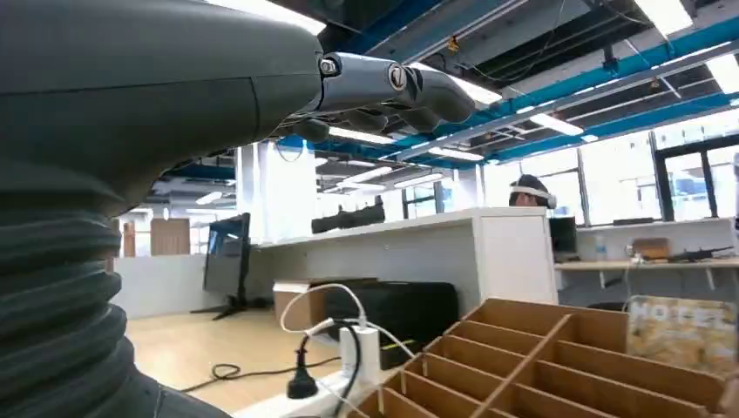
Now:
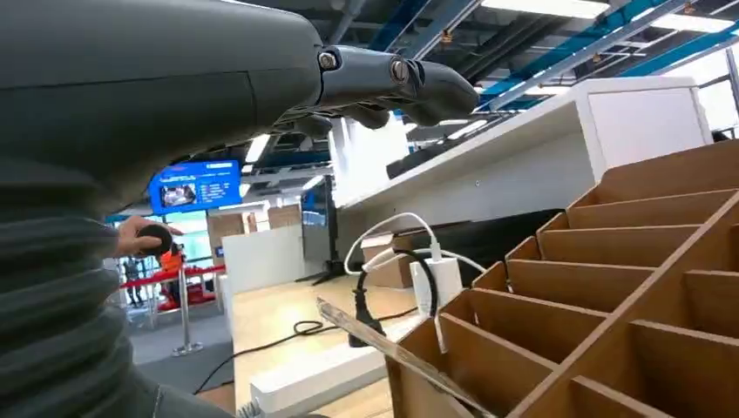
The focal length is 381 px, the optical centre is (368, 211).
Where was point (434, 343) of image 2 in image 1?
[377, 409]
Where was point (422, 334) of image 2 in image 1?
[370, 403]
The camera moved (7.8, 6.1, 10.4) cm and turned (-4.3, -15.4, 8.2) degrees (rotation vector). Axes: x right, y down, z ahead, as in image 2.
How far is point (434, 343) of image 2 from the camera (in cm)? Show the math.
In image 1: (377, 409)
Lens distortion: small
Without the rotation = (377, 409) rotated by (4.3, 15.4, -8.2) degrees = (507, 373)
Parallax in x = 507 - 434 = 73 px
Pixels from centre = 507 - 368 = 139 px
Depth = (focal length * move right - pixels from centre * move ahead) / parallax = (381 * 7.8 - 139 * 10.4) / 73 = (2971.8 - 1445.6) / 73 = 1526.2 / 73 = 20.9 cm
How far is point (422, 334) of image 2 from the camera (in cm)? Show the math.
In image 1: (370, 403)
Lens distortion: small
Without the rotation = (370, 403) rotated by (4.3, 15.4, -8.2) degrees = (499, 367)
Parallax in x = 499 - 422 = 77 px
Pixels from centre = 499 - 368 = 131 px
Depth = (focal length * move right - pixels from centre * move ahead) / parallax = (381 * 7.8 - 131 * 10.4) / 77 = (2971.8 - 1362.4) / 77 = 1609.4 / 77 = 20.9 cm
